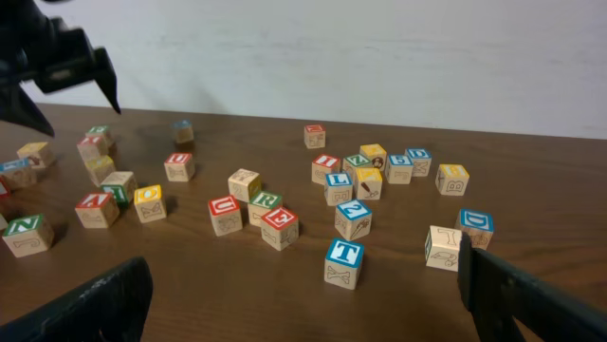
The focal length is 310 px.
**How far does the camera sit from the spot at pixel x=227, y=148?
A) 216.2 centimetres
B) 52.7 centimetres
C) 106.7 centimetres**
B

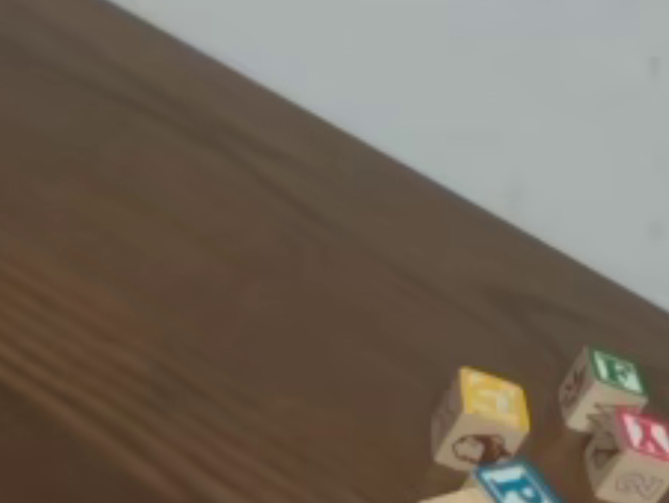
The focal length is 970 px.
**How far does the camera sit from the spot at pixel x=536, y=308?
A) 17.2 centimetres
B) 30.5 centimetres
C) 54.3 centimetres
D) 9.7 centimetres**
C

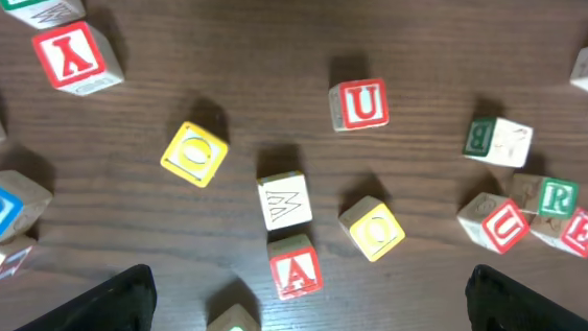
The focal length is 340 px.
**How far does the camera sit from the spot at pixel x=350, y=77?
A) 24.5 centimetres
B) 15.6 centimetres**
A

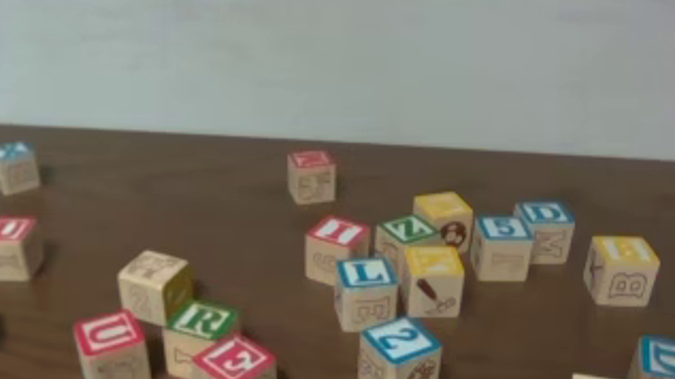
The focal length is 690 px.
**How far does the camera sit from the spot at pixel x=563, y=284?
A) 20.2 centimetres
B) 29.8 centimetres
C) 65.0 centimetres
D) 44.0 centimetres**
D

